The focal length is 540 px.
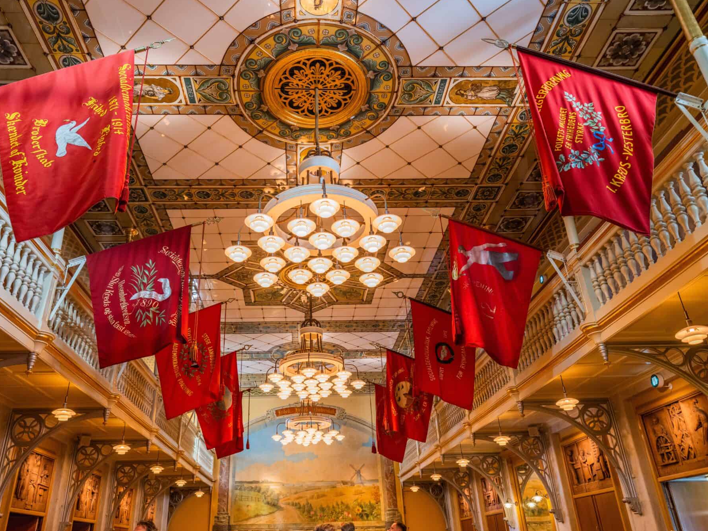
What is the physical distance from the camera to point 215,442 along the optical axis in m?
9.93

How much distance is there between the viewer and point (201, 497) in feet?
61.9

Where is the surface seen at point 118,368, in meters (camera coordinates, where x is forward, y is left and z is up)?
(8.32, 3.74, -1.64)

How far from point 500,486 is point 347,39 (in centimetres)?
1146

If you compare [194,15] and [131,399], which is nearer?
[194,15]

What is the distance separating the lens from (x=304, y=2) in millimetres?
6324

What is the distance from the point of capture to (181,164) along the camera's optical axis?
28.3ft

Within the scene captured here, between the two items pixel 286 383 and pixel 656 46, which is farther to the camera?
pixel 286 383

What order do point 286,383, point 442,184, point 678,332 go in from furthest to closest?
point 286,383, point 442,184, point 678,332

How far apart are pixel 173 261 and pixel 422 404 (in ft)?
18.3

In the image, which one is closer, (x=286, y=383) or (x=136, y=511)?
(x=286, y=383)

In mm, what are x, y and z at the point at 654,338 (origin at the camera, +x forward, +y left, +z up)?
(6200, -3273, -807)

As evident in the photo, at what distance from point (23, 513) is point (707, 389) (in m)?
10.0

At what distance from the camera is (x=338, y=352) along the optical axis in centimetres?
1392

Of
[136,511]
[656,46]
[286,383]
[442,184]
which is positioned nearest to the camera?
[656,46]

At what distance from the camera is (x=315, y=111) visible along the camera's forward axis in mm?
7472

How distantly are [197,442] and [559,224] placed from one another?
1189 cm

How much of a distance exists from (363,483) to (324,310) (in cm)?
867

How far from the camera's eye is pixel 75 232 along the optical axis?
9.82 metres

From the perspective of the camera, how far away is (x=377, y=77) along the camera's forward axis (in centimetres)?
734

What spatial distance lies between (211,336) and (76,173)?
4.77 meters

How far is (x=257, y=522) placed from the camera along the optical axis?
18754 millimetres

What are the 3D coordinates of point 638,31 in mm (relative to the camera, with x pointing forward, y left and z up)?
(6956, -3443, 2838)
